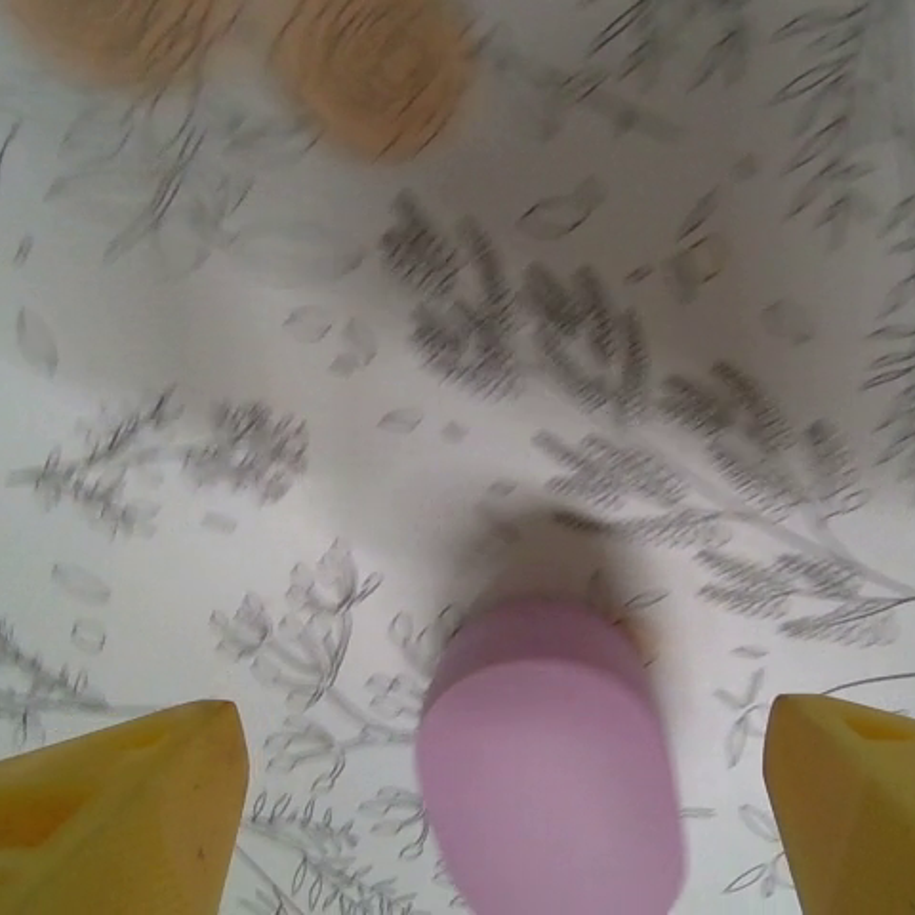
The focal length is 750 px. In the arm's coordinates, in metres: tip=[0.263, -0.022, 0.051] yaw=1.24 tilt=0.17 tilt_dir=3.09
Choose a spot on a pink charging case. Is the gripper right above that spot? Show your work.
Pink charging case: at (542, 763)
Where the gripper would land: (510, 640)
Offset right in the image ≈ 0.005 m
Offset up in the image ≈ -0.018 m
Image right, in the arm's axes = (cos(yaw), sin(yaw)) = (cos(1.24), sin(1.24)) = (0.325, 0.946)
Image up, in the arm's axes = (-sin(yaw), cos(yaw)) = (-0.946, 0.325)
Move = offset right × image right + offset up × image up = 0.005 × (0.325, 0.946) + (-0.018) × (-0.946, 0.325) = (0.019, -0.001) m
New position = tip + move = (0.263, -0.022) + (0.019, -0.001) = (0.282, -0.023) m
Length of the move = √(0.019² + (-0.001)²) = 0.019 m
Lined up (within 0.02 m)? 0.019 < 0.02, so yes
